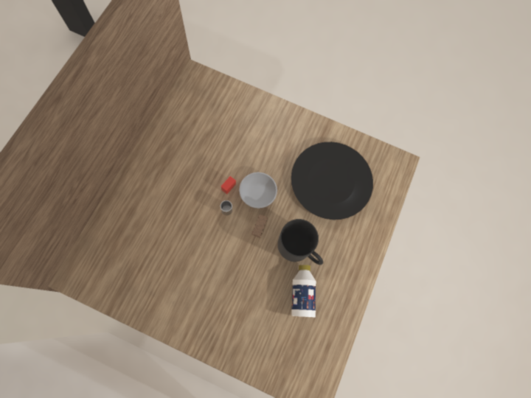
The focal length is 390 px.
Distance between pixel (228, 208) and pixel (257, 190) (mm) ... 95
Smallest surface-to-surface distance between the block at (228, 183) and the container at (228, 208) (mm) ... 30
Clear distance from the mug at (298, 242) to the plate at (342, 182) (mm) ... 49
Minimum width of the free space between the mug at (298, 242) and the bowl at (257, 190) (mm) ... 78
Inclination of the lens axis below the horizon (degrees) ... 73
